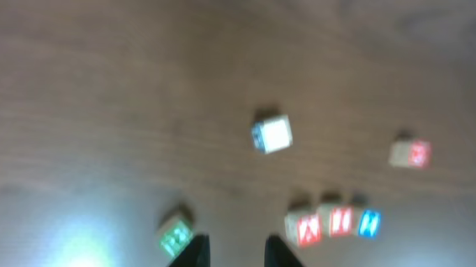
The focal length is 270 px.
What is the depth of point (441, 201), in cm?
42.6
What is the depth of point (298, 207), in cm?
34.5
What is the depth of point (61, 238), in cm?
26.3
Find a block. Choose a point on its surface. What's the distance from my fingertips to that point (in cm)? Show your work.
Where the fingertips would meet: pixel (232, 248), depth ~ 9.5 cm
Block: pixel (271, 130), depth ~ 29.4 cm
Ahead = object depth - fingertip depth = 29.4 - 9.5 = 19.9 cm
Right of the fingertips ~ 3.9 cm
Down from the fingertips ~ -5.6 cm
Distance = sqrt(ahead**2 + right**2 + down**2) = sqrt(19.9**2 + 3.9**2 + (-5.6)**2) = 21.0 cm
